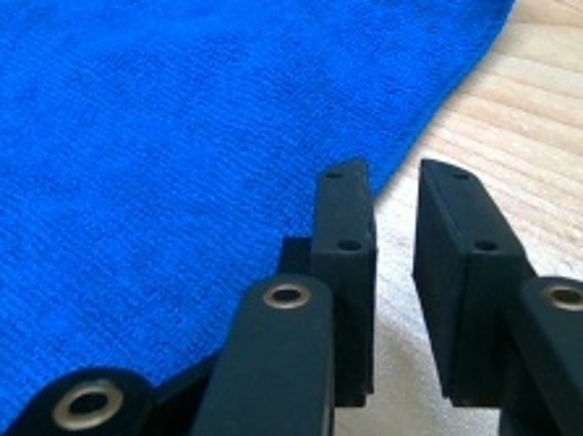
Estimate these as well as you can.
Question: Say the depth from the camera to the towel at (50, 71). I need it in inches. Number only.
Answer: 6.6

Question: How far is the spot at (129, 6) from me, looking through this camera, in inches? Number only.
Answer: 7.2

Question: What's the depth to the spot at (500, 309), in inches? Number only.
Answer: 2.9

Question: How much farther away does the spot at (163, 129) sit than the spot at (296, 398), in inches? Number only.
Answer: 3.9

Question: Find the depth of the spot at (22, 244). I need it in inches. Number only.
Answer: 5.0

